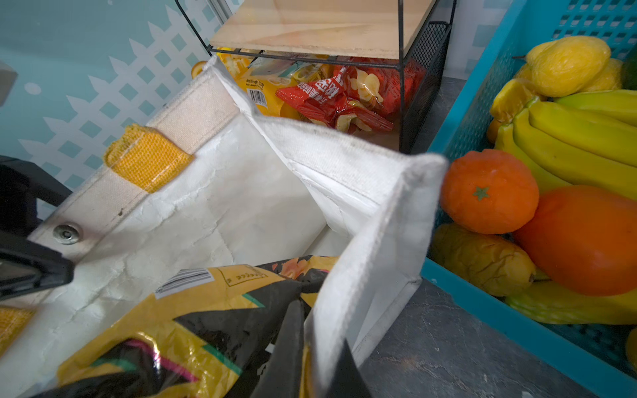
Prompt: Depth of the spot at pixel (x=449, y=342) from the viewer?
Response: I'd estimate 22.6cm.

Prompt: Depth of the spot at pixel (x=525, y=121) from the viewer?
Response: I'd estimate 22.8cm.

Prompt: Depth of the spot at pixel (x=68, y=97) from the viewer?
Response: I'd estimate 48.9cm.

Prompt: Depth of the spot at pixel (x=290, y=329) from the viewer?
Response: I'd estimate 7.5cm.

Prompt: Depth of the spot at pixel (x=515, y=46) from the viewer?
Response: I'd estimate 27.3cm.

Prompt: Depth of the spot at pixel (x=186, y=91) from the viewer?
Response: I'd estimate 14.5cm.

